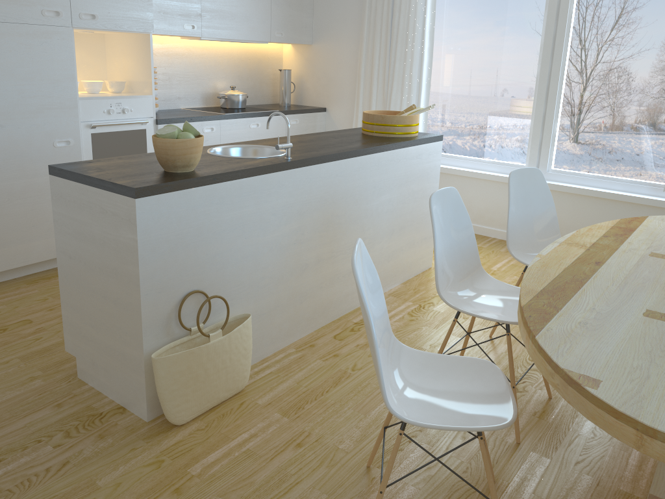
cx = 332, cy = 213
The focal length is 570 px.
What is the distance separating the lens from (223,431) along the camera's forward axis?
7.36 ft

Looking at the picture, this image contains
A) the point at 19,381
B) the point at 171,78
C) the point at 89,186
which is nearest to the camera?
the point at 89,186

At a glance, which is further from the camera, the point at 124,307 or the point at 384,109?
the point at 384,109

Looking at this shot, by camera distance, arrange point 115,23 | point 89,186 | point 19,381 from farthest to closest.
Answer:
point 115,23
point 19,381
point 89,186

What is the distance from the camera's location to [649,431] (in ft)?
3.80

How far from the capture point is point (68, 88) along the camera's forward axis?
3608mm

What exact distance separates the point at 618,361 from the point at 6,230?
11.1 feet

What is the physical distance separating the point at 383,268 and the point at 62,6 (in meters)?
2.53

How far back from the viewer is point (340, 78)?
18.2 feet

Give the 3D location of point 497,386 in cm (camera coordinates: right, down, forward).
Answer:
(51, 53, 176)

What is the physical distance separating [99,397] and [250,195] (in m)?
1.06

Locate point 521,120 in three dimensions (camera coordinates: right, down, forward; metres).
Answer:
(1.53, -0.75, 4.67)

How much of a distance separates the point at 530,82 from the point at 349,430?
11.0 feet

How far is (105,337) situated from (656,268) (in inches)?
84.4

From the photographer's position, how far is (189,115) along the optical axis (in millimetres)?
4482

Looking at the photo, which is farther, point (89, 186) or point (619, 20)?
point (619, 20)

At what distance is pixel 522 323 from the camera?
166 centimetres

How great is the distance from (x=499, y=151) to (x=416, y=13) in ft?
4.43

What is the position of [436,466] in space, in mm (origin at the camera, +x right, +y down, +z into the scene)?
(378, 920, 2087)

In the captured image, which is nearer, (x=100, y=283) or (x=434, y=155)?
(x=100, y=283)

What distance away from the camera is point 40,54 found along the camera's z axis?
3.44m

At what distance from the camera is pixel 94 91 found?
4049mm

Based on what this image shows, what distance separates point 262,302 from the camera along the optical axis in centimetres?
270
